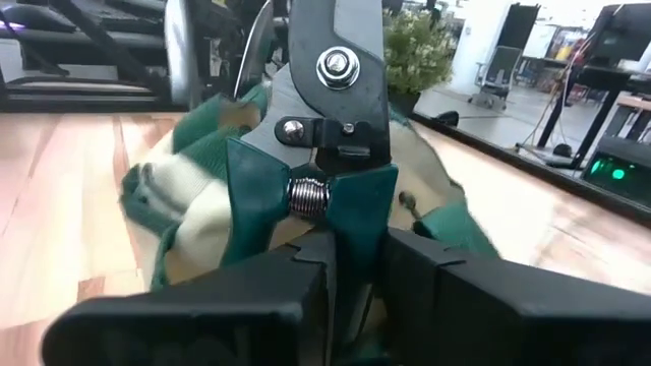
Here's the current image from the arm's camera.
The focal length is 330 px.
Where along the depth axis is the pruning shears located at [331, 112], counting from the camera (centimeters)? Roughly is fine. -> Its depth is about 10 cm.
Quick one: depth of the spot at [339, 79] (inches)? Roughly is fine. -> The spot at [339, 79] sits about 4 in away.
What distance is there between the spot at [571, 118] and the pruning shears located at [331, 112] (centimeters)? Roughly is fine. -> About 449 cm, straight-line.
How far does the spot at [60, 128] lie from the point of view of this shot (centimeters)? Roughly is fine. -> It's 44 cm away.
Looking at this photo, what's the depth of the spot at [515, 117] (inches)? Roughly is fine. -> Roughly 186 in.
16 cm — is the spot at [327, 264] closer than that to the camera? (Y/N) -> Y.
